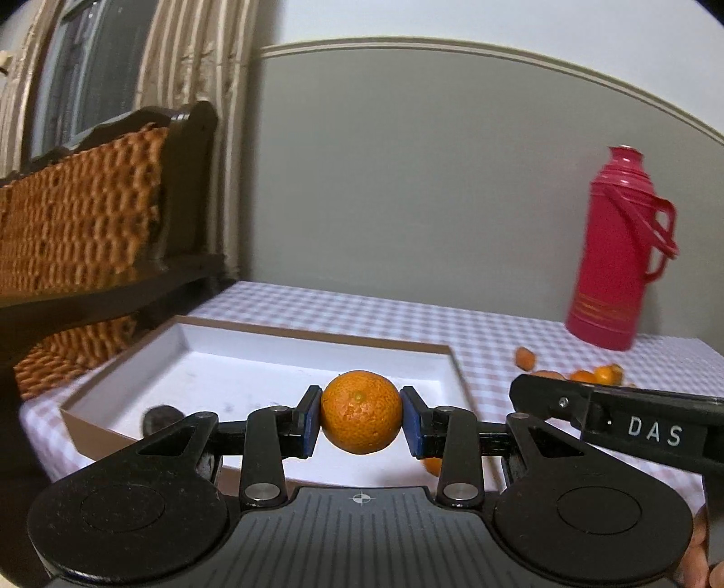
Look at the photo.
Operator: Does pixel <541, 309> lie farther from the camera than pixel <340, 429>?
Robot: Yep
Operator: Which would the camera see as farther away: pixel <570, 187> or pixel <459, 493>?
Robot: Pixel <570, 187>
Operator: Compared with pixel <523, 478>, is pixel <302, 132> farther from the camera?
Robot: Yep
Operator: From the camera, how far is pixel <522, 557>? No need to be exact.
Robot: 0.04 m
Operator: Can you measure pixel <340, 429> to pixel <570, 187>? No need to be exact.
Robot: 0.67 m
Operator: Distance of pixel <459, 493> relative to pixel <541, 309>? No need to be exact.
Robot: 0.67 m
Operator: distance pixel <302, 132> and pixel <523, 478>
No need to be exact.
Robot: 0.72 m
